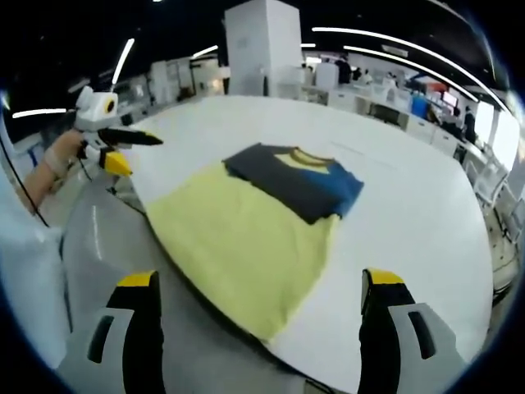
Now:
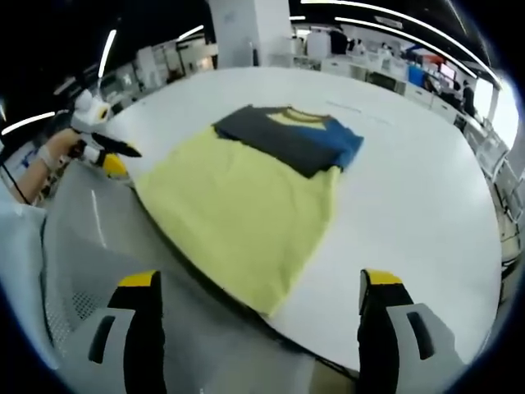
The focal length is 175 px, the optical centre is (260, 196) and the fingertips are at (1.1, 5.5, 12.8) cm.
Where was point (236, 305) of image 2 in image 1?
[237, 330]
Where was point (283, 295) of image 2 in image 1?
[281, 326]
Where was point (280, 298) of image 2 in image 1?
[279, 328]
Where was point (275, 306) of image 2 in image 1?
[274, 335]
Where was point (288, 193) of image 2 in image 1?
[290, 237]
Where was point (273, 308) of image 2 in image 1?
[272, 336]
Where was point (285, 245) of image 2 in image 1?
[284, 284]
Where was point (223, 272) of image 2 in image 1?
[227, 301]
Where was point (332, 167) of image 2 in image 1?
[332, 214]
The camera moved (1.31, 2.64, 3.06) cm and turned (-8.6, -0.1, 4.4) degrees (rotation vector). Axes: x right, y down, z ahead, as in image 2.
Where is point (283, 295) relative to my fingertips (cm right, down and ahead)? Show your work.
Match in image 1: (281, 326)
Lens distortion: too large to triangulate
Estimated depth ≈ 15.9 cm
Right of the camera ≈ 2.4 cm
Down from the camera ≈ 10.3 cm
From the fingertips = (right, down, depth) - fingertips = (2.4, 10.3, 15.9) - (1.1, 5.5, 12.8) = (1.3, 4.8, 3.1) cm
If I closed now, would that point be between the fingertips? no
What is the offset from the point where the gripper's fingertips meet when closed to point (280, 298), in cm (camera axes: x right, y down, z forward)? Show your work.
Match in image 1: (279, 328)
Lens distortion: too large to triangulate
Estimated depth ≈ 15.7 cm
Right of the camera ≈ 2.1 cm
Down from the camera ≈ 10.5 cm
From the fingertips = (right, down, depth) - fingertips = (2.1, 10.5, 15.7) - (1.1, 5.5, 12.8) = (1.0, 5.0, 2.9) cm
If I closed now, would that point be between the fingertips? no
